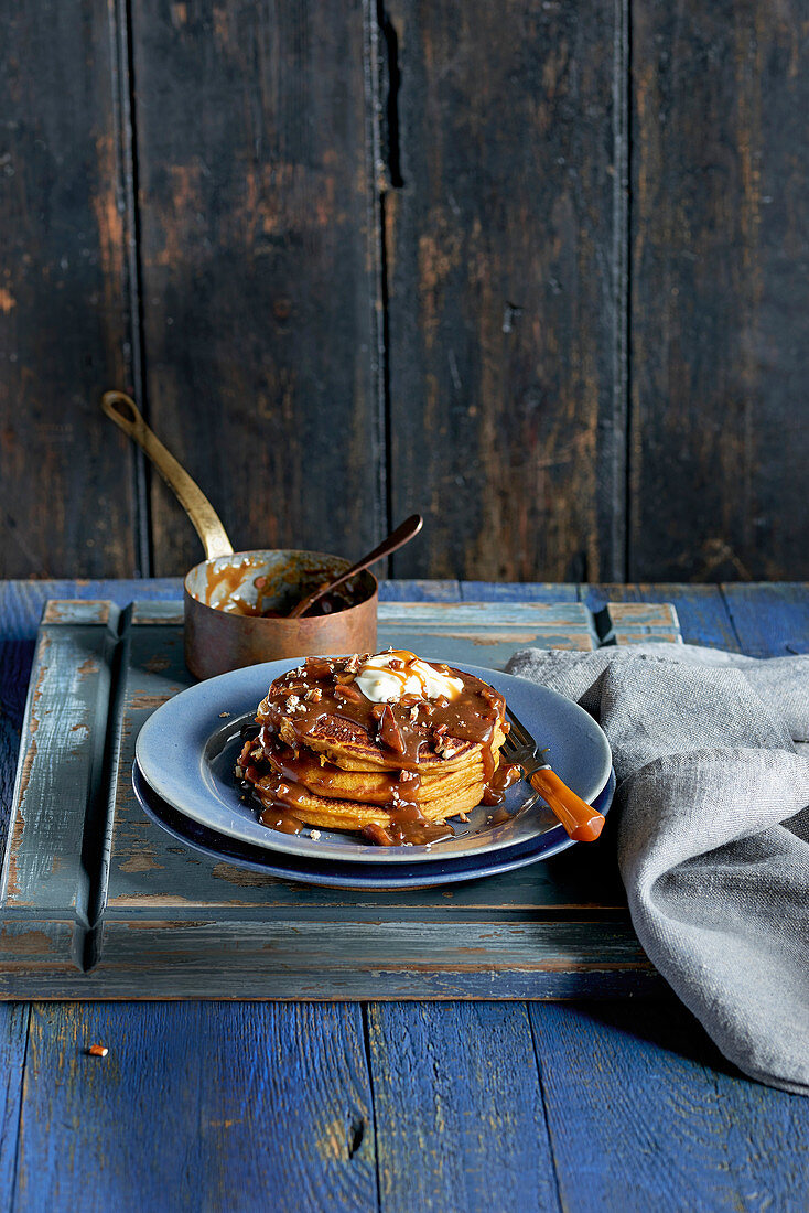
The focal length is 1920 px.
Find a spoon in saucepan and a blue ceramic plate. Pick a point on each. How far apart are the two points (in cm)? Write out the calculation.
Spoon in saucepan: pixel (363, 562), depth: about 105.5 cm
Blue ceramic plate: pixel (351, 872), depth: about 82.8 cm
Gap across the image: about 13.9 cm
Depth gap = 105.5 - 82.8 = 22.7 cm
Straight-line distance = sqrt(gap across the image^2 + depth gap^2) = sqrt(13.9^2 + 22.7^2) = 26.6 cm
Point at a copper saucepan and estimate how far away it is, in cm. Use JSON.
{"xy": [238, 573], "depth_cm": 109.2}
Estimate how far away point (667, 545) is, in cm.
148.9
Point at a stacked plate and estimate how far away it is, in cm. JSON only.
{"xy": [336, 857], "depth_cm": 81.8}
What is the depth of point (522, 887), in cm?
85.5
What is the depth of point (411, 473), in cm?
145.4
